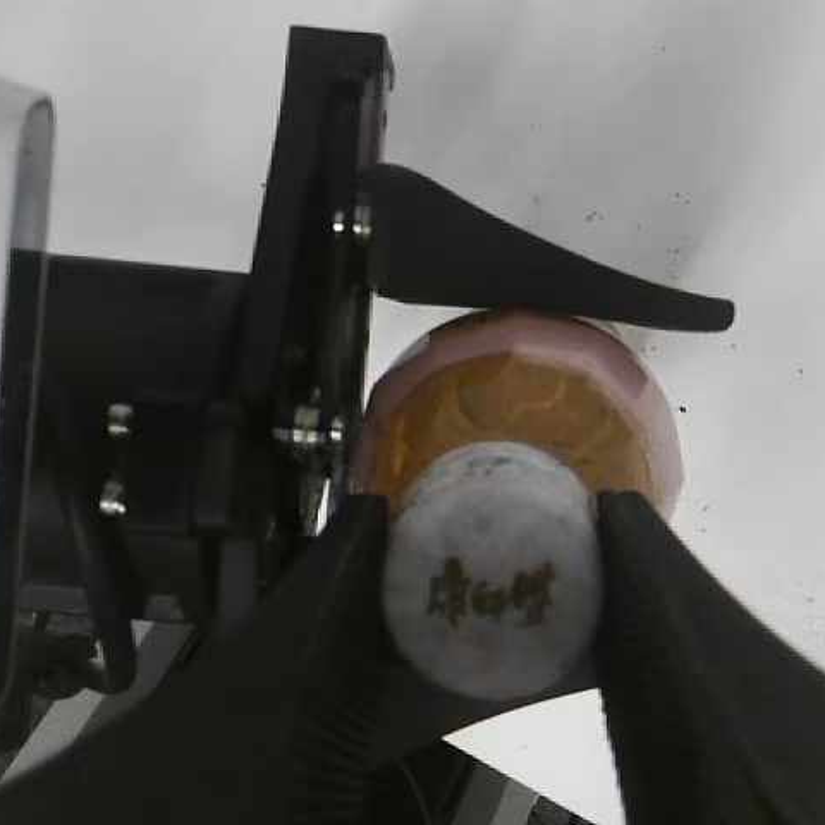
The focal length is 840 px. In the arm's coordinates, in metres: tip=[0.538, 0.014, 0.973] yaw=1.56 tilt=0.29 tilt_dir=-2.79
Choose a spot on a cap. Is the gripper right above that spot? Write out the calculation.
Cap: at (488, 569)
Going straight down, the gripper lands at: (496, 557)
Gap right in the picture ≈ 0.001 m
Gap up in the picture ≈ 0.007 m
Picture right, in the arm's axes = (cos(yaw), sin(yaw)) = (cos(1.56), sin(1.56)) = (0.011, 1.000)
Picture up, in the arm's axes = (-sin(yaw), cos(yaw)) = (-1.000, 0.011)
Move = gap right × picture right + gap up × picture up = 0.001 × (0.011, 1.000) + 0.007 × (-1.000, 0.011) = (-0.007, 0.001) m
Goal = tip + move = (0.538, 0.014) + (-0.007, 0.001) = (0.531, 0.015) m
Length of the move = √((-0.007)² + 0.001²) = 0.007 m
Lined up (within 0.02 m)? 0.007 < 0.02, so yes
